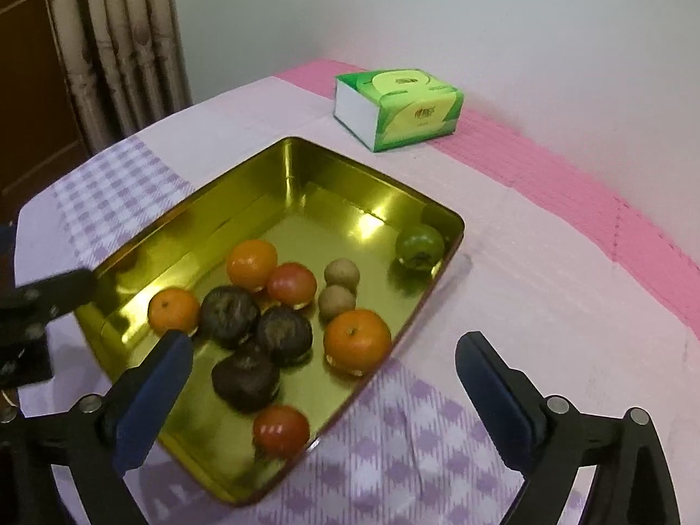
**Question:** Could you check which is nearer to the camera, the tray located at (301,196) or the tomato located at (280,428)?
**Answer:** The tomato.

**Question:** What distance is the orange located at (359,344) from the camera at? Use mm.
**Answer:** 183 mm.

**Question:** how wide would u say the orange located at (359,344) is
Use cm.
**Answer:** 4.0 cm.

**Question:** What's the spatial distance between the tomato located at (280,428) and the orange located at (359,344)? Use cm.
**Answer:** 6.4 cm.

